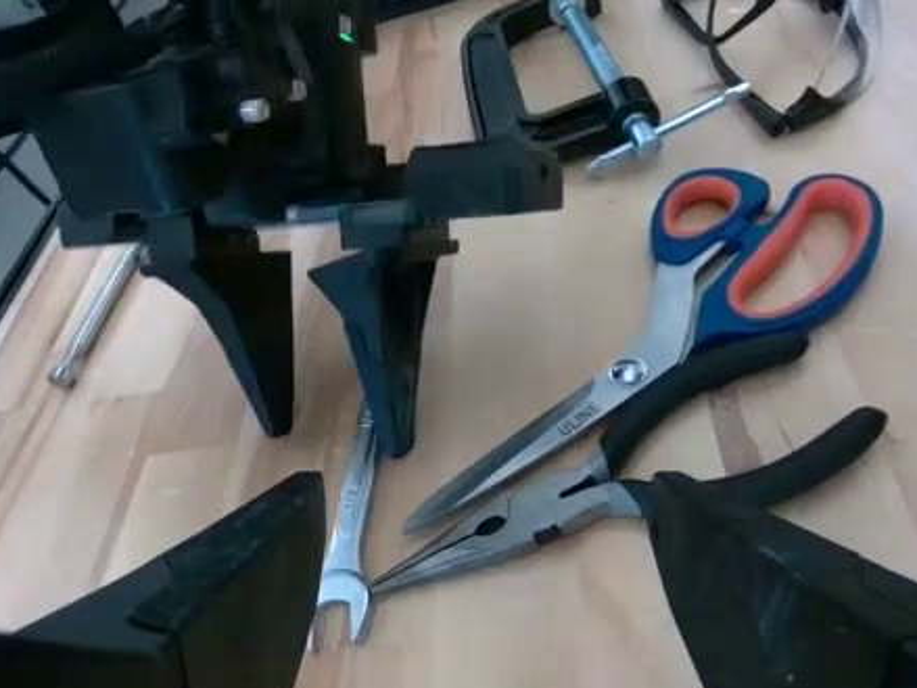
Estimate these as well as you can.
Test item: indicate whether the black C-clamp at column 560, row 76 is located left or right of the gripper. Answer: right
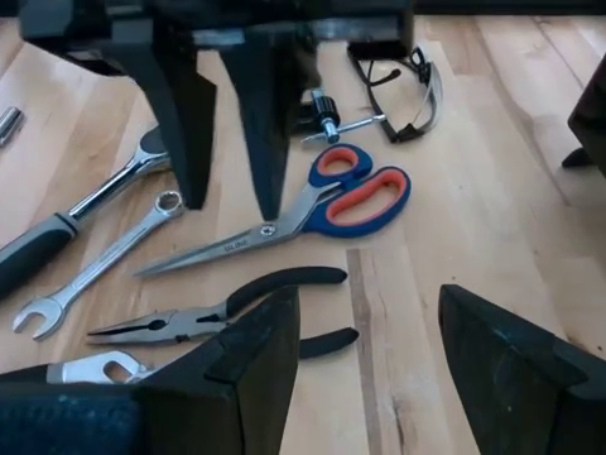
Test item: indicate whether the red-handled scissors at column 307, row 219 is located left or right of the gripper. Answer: left
